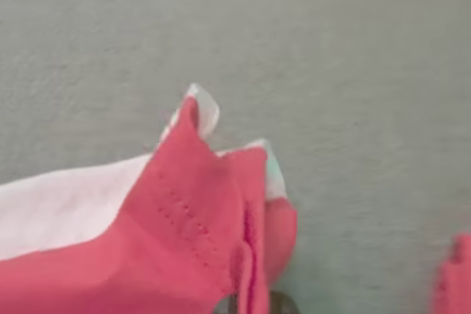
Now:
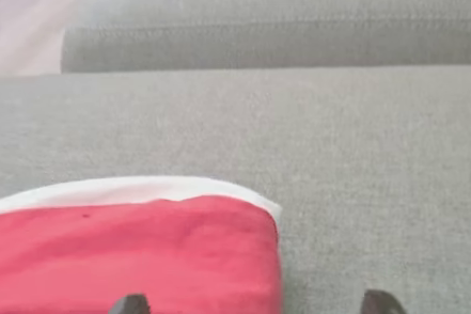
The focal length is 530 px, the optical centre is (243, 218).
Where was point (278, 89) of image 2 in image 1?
out of view
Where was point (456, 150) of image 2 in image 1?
[71, 113]
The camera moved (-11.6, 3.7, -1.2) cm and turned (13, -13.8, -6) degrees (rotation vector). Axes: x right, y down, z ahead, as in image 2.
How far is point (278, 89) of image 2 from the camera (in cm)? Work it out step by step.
Match in image 1: out of view, so can't triangulate
Estimated depth ≈ 32.2 cm
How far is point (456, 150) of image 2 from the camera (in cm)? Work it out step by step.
Match in image 1: (71, 113)
Lens distortion: small
Corrected for the turn = (71, 113) rotated by (-13, 13.8, 6) degrees = (211, 227)
Shift in x = 211 − 456 = -245 px
Pixels from centre = 211 − 243 = -32 px
Depth = (focal length × move right − pixels from centre × move ahead) ÷ shift = (530 × (-11.6) − (-32) × (-1.2)) ÷ (-245) = (-6148 − 38.4) ÷ (-245) = -6186.4 ÷ (-245) = 25.3 cm
